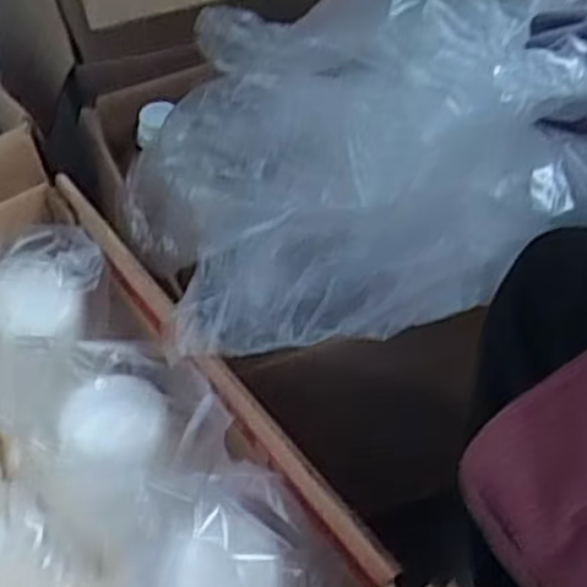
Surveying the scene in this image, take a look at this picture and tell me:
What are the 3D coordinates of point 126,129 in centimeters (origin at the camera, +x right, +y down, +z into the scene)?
(-17.7, -17.5, 93.8)

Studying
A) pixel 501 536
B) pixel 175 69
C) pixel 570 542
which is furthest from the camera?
pixel 175 69

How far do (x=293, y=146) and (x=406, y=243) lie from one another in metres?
0.12

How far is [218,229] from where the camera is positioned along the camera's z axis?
2.103ft

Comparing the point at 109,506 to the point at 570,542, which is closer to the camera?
the point at 570,542

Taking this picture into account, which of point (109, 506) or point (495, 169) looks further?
point (109, 506)

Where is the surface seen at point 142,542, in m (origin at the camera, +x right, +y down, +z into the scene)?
(-0.090, 0.148, 0.539)

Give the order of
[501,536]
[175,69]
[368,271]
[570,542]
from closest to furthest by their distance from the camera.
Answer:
[570,542] < [501,536] < [368,271] < [175,69]

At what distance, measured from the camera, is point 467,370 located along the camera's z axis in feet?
2.02

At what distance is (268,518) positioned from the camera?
556 mm

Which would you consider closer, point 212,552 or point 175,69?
point 212,552

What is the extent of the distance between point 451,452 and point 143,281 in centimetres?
27.6

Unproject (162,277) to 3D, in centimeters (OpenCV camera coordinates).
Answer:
(-10.3, -1.3, 69.5)

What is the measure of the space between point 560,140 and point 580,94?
40 mm

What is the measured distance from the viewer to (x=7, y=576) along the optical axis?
576 millimetres

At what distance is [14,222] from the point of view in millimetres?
708

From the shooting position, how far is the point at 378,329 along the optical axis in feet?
1.95

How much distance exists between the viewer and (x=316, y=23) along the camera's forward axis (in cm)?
64.7

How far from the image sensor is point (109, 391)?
0.63m

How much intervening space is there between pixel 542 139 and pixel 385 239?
125 mm

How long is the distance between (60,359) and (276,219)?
181 millimetres

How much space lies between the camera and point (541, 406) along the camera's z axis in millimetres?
455

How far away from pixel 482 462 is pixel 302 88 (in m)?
0.30
